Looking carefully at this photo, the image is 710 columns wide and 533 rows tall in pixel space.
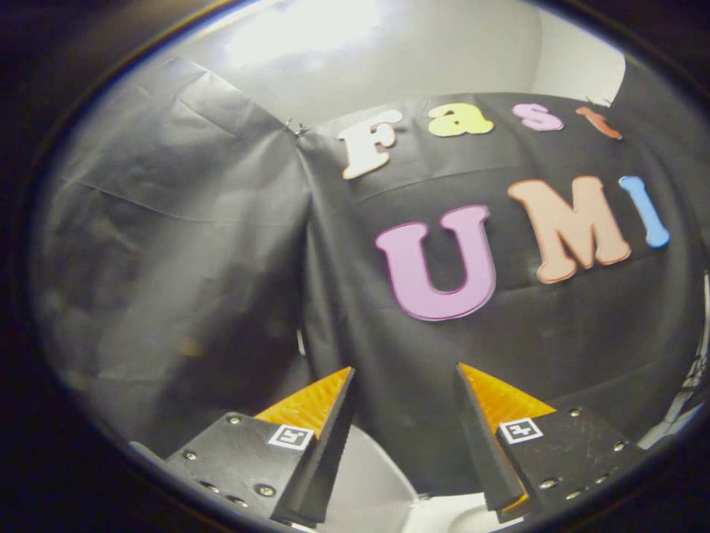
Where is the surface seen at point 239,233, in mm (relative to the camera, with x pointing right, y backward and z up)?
(-283, -535, 91)

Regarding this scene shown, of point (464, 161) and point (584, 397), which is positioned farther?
point (464, 161)

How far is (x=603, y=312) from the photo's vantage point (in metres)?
0.348

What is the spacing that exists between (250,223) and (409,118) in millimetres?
809

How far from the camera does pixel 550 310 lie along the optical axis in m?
0.429

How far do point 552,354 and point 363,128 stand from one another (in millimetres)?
1162

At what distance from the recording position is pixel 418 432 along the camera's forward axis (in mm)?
482

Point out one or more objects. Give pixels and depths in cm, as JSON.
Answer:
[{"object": "booth wall", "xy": [220, 259], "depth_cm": 46.6}]

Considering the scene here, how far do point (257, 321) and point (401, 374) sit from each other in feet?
1.253

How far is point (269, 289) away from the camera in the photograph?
20.99 inches

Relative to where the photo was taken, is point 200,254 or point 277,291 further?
point 277,291

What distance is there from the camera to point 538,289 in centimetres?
45.8

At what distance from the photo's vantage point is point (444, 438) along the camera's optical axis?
1.461ft

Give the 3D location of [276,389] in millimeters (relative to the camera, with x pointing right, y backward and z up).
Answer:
(-188, -450, -301)

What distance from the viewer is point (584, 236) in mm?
419

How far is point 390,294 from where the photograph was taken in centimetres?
64.2

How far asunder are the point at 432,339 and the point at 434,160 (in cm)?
63.7

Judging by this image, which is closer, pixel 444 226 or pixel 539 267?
pixel 539 267
